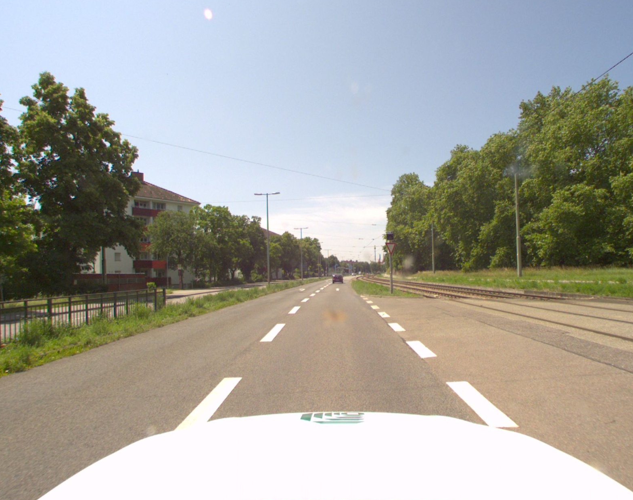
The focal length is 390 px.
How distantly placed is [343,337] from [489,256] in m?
52.5

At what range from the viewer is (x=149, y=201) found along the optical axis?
2437 inches

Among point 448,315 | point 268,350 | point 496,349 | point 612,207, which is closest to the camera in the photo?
point 496,349

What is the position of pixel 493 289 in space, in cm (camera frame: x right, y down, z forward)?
(1158, 259, 2513)

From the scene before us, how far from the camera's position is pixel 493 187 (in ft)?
222

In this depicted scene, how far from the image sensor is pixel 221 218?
56765 mm

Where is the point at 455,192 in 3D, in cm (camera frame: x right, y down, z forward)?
(2093, -844, 5847)

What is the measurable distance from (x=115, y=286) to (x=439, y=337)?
135 ft

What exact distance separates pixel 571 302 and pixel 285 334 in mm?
11336

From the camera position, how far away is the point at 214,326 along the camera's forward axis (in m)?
12.0

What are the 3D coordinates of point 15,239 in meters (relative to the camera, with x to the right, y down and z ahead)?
(-14.76, -0.46, 19.68)

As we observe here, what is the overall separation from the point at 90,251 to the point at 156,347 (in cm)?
3094

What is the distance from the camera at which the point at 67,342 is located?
8.58 metres

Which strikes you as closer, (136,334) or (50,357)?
(50,357)

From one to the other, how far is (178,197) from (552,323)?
66.1m

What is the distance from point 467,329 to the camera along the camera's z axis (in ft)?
29.3

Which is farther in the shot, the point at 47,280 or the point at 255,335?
the point at 47,280

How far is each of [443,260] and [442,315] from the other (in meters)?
68.5

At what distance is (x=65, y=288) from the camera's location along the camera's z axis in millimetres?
29053

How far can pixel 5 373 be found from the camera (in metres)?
6.28

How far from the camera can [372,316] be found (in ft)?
42.8

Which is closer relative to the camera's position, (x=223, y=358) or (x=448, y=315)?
(x=223, y=358)

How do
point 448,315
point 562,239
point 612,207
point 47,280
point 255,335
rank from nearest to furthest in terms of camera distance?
point 255,335 → point 448,315 → point 47,280 → point 562,239 → point 612,207
